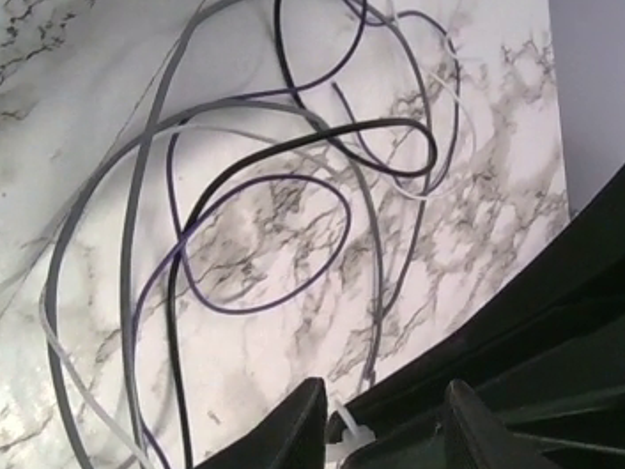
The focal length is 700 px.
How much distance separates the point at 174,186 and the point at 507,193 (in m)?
0.29

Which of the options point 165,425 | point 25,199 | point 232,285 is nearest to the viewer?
point 25,199

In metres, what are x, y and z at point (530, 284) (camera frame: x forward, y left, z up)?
(0.156, -0.051, -0.011)

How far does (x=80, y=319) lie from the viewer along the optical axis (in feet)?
0.73

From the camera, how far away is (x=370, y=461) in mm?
161

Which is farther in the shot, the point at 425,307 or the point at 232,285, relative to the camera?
the point at 425,307

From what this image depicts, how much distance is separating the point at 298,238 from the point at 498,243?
216 millimetres

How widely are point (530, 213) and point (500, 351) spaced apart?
383mm

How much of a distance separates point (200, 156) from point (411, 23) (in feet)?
0.54

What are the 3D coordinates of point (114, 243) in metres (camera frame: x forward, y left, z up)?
(0.231, 0.063, -0.003)

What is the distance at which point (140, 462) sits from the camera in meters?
0.24

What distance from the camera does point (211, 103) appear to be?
0.858ft

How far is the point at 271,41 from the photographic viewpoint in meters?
0.28

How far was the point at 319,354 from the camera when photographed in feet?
1.04

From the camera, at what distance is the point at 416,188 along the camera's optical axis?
1.244 feet

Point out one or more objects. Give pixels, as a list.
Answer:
- white zip tie (356, 436)

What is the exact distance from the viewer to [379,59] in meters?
0.34
